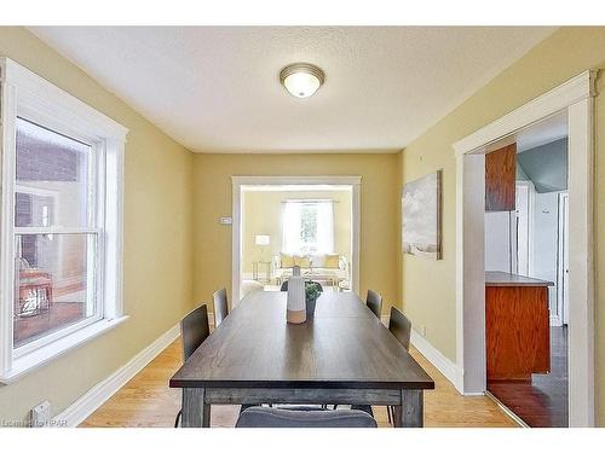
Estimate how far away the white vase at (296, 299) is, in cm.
200.6
